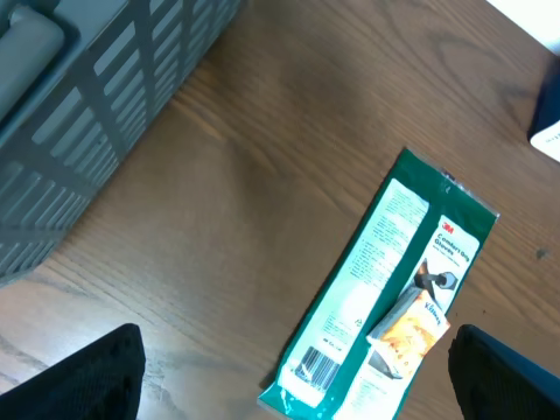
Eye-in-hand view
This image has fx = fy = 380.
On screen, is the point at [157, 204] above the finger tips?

Yes.

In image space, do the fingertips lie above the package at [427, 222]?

No.

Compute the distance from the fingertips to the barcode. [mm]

Close to 290 mm.

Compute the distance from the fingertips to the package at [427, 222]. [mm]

Close to 350 mm.

